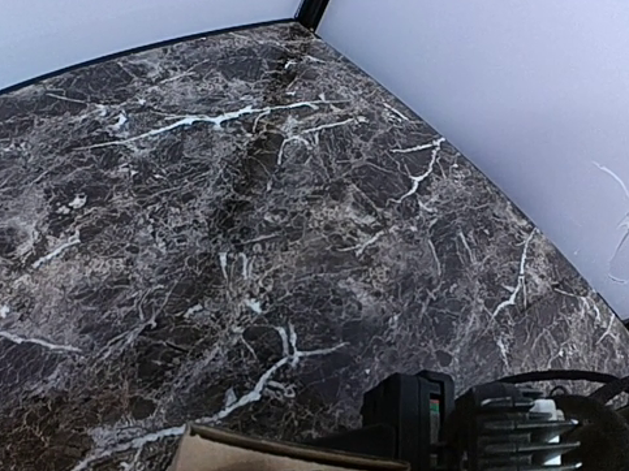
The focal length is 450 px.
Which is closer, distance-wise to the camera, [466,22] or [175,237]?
[175,237]

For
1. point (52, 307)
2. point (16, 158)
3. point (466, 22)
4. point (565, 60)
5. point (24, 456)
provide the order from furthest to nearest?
point (466, 22)
point (565, 60)
point (16, 158)
point (52, 307)
point (24, 456)

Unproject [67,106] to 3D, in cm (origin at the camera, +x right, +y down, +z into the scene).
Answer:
(-23.9, -12.9, 37.7)

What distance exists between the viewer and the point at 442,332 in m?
0.38

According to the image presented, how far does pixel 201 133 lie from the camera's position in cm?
41.9

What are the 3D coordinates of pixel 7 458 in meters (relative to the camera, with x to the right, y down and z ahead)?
(-0.182, 0.131, 0.198)

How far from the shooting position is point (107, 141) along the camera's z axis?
36.9 cm

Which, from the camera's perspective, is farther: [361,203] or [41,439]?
[361,203]

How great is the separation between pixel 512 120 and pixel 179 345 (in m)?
0.54

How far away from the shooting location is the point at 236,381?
0.29m

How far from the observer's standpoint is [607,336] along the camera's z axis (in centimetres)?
47.9

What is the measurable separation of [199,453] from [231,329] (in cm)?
21.6

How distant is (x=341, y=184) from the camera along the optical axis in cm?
44.8

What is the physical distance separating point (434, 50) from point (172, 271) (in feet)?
1.67

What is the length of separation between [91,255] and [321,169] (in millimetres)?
240

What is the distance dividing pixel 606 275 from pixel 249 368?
0.57m

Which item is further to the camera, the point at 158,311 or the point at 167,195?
the point at 167,195

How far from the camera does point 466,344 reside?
0.38m

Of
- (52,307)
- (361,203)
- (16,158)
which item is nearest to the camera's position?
(52,307)

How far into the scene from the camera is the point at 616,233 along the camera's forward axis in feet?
1.80

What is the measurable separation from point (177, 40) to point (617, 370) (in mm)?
685

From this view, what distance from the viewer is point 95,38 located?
1.425 feet

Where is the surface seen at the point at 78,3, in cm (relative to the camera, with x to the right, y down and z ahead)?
(-24.4, -24.8, 38.2)
